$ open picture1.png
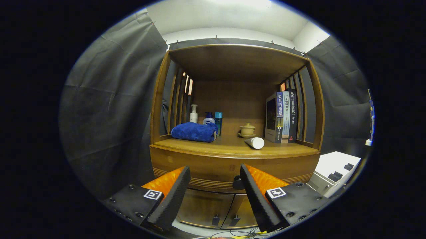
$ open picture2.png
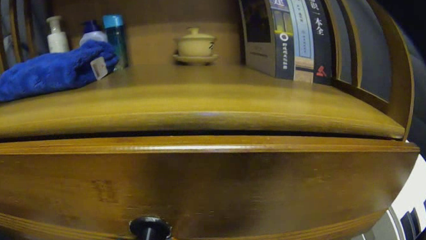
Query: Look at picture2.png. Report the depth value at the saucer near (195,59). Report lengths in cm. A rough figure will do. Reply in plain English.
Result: The scene depth at the saucer near (195,59) is 36 cm.
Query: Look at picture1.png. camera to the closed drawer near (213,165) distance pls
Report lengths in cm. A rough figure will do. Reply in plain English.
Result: The closed drawer near (213,165) has a depth from the camera of 25 cm.
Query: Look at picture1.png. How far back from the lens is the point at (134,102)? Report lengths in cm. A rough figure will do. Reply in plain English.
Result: The point at (134,102) lies at roughly 57 cm from the camera.
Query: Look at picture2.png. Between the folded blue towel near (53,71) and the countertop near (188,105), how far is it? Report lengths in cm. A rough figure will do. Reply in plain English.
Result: The actual distance between the countertop near (188,105) and the folded blue towel near (53,71) is close to 20 cm.
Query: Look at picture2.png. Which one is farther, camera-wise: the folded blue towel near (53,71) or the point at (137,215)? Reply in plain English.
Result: Of the pair the folded blue towel near (53,71) and the point at (137,215), the one farther out is the folded blue towel near (53,71).
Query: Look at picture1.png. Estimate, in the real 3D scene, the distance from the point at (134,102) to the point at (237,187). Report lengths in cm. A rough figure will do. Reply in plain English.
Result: The Euclidean distance from the point at (134,102) to the point at (237,187) measures 77 cm.
